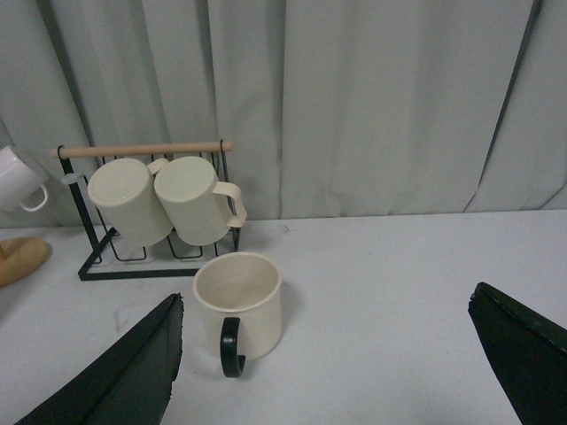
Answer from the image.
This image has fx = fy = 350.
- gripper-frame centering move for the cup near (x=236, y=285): 6.8 cm to the left and 22.9 cm down.
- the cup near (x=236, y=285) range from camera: 44.7 cm.
